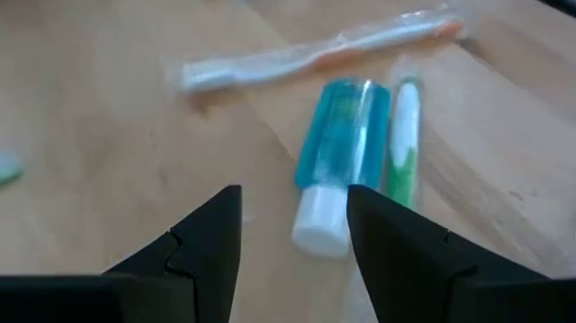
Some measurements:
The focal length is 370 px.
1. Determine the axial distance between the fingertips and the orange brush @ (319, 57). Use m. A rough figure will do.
Approx. 0.13 m
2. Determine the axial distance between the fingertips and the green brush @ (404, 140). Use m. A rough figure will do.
Approx. 0.07 m
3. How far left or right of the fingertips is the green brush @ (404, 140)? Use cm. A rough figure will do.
6 cm to the right
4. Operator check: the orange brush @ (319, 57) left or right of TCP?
Right
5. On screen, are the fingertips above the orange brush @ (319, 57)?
No
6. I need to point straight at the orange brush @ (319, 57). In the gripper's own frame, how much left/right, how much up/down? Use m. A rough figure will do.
0.03 m to the right and 0.02 m up
